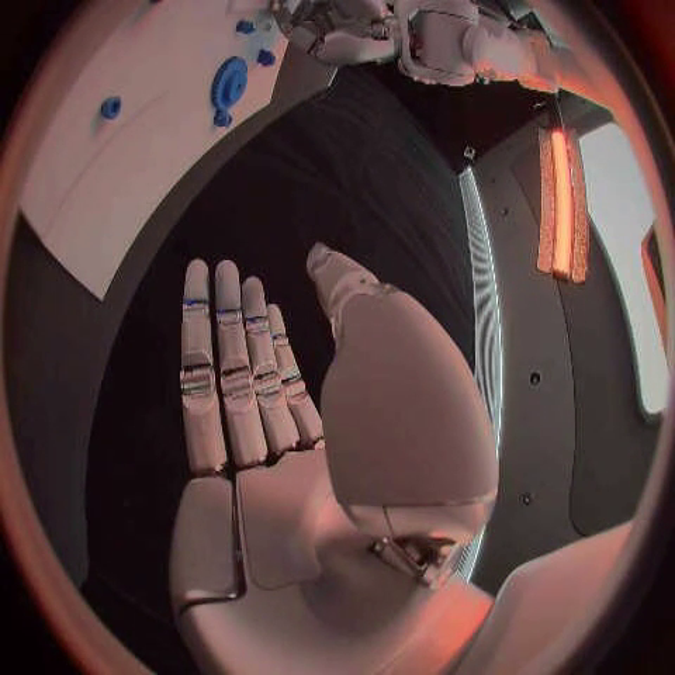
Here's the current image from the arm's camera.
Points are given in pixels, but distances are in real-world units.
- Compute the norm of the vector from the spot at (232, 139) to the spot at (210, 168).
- About 5.8 cm.
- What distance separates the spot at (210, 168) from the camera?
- Close to 22.1 cm.
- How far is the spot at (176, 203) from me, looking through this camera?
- Close to 18.9 cm.
